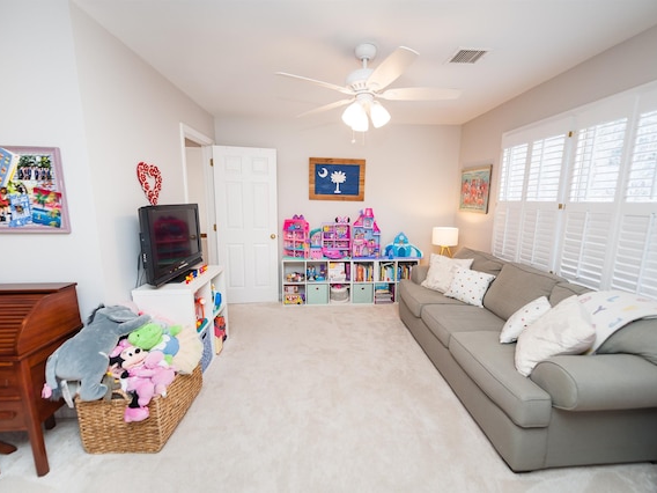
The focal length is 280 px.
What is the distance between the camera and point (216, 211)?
148 inches

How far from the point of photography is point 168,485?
1.45 m

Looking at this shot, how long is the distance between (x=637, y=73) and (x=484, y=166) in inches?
65.4

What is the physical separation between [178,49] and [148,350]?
210 cm

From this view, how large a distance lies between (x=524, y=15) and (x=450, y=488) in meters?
2.63

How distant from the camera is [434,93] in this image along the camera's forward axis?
1858 mm

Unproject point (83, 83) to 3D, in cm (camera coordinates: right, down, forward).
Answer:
(-144, -96, 170)

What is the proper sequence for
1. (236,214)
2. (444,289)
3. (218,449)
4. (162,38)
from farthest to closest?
(236,214), (444,289), (162,38), (218,449)

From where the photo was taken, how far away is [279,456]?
1609 millimetres

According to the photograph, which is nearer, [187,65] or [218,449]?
[218,449]

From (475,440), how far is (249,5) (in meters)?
2.87

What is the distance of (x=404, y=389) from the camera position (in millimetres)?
2156

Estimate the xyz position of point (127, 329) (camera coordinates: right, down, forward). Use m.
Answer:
(-1.24, 0.51, 1.78)

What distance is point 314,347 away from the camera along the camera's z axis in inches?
109

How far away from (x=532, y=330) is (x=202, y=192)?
428 cm

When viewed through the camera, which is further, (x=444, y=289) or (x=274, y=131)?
(x=274, y=131)

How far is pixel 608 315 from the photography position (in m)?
1.59

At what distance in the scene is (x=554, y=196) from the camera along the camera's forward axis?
7.86 ft

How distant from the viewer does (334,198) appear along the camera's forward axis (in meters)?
4.08

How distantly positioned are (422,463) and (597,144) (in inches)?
98.7

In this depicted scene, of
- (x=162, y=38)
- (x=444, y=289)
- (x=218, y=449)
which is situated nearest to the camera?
(x=218, y=449)

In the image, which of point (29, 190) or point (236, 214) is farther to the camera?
point (236, 214)

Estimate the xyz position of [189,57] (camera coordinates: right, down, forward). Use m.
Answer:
(-1.07, -1.46, 2.20)
